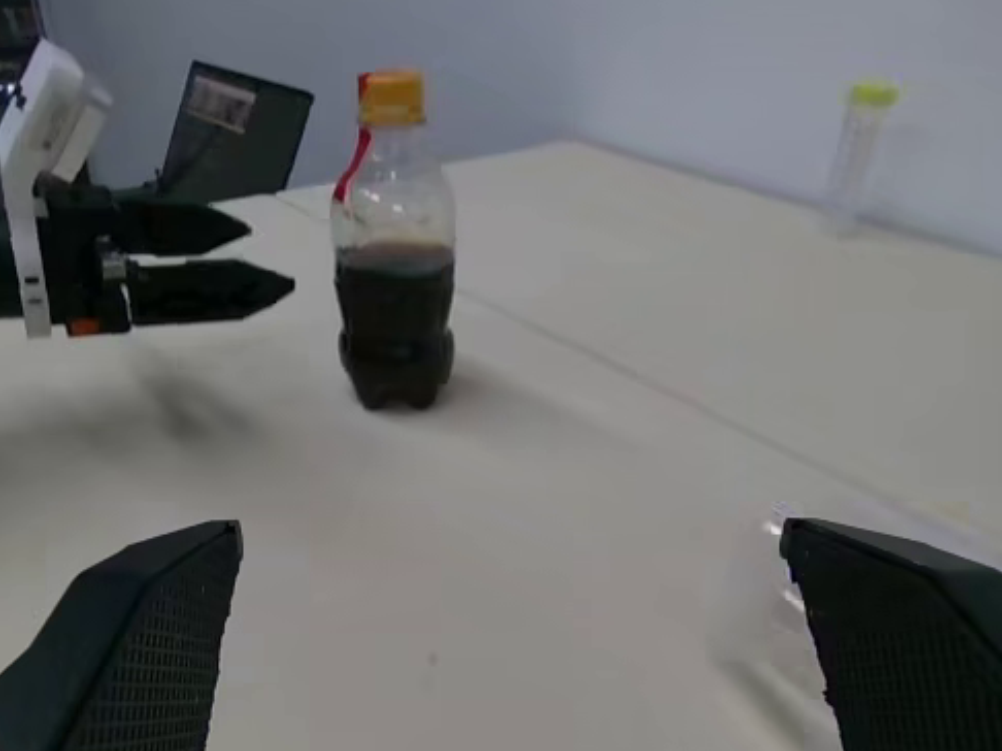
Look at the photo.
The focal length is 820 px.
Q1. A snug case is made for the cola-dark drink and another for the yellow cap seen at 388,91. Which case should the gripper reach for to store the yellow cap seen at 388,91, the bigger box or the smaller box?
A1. The smaller box.

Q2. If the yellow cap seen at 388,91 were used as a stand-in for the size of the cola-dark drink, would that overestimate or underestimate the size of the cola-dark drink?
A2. Underestimate.

